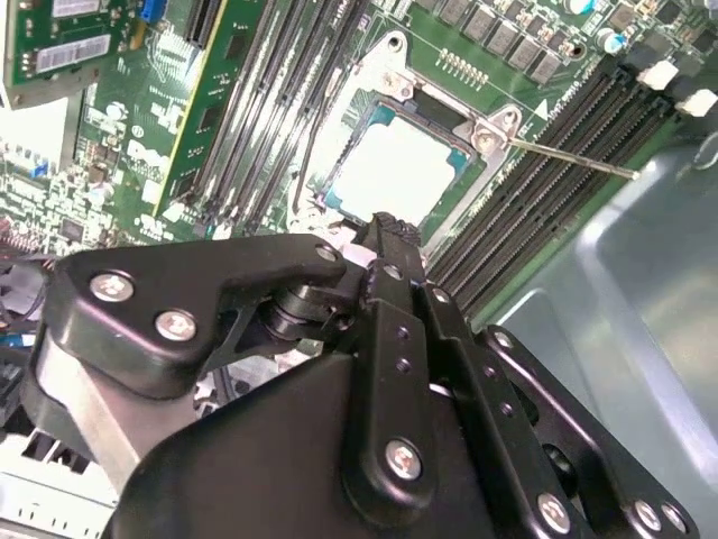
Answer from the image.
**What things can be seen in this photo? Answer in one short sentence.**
A circuit board with a processor in its socket, memory slots, a metal panel and a jointed robot gripper are in view.

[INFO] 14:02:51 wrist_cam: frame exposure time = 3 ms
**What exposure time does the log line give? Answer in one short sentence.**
The log line gives an exposure time of 3 ms.

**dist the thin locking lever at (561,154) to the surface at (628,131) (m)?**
Around 0.027 m

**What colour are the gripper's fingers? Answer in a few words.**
Mostly black.

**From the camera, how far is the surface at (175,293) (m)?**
Around 0.074 m

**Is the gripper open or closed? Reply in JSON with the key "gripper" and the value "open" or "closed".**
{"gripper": "closed"}

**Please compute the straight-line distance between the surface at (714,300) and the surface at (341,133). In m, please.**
Around 0.149 m

